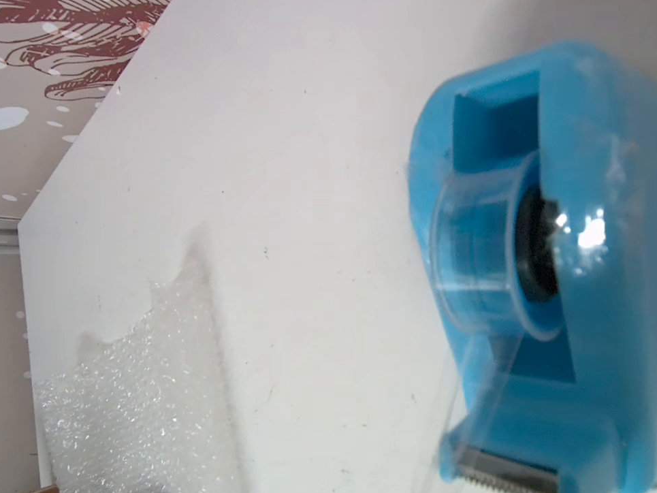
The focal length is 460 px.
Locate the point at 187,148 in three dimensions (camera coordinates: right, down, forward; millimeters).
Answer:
(-83, -56, 313)

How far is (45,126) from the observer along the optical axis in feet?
1.717

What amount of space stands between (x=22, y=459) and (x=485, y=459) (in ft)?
2.504

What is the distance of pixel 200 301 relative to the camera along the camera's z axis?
29.8 centimetres

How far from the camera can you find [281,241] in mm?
232

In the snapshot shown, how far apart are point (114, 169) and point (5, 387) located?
44.8cm

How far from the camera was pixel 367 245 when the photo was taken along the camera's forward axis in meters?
0.186

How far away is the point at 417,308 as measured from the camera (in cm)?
16.6

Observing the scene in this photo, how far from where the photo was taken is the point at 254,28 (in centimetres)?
25.2

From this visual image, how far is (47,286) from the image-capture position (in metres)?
0.585

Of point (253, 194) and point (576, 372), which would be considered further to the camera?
point (253, 194)

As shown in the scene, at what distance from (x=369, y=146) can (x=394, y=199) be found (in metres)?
0.025

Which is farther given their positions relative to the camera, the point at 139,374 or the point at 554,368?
the point at 139,374

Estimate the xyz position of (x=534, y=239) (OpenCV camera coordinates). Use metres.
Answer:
(0.043, -0.001, 0.090)

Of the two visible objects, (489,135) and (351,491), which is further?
(351,491)

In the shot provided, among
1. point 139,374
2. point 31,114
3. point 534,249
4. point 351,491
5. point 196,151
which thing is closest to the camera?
point 534,249

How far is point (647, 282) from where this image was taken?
0.280ft

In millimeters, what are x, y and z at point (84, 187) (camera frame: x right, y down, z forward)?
(-216, -48, 475)

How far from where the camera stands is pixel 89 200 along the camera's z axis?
0.463 m

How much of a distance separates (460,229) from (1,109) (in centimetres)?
52.1

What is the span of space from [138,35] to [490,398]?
0.399 metres

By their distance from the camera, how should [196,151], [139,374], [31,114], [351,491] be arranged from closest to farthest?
[351,491] → [196,151] → [139,374] → [31,114]

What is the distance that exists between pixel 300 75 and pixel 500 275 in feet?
0.527
